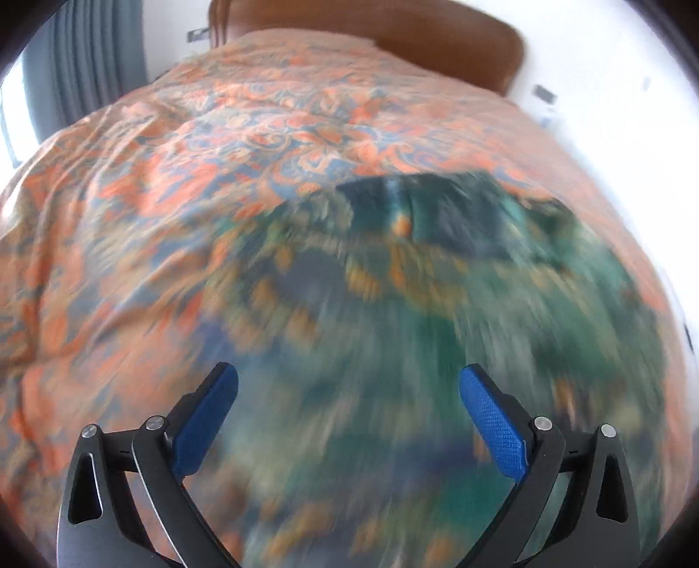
Query: the depth at the surface at (323, 189) (centimetres)?
Result: It's 21.7 cm away.
Query: If I'm looking through this camera, how far away is the surface at (351, 103) (centimetres)?
Result: Close to 42.6 cm.
Query: Camera-to-surface at (199, 341) range (centimetres)?
Result: 13.2 cm from the camera.
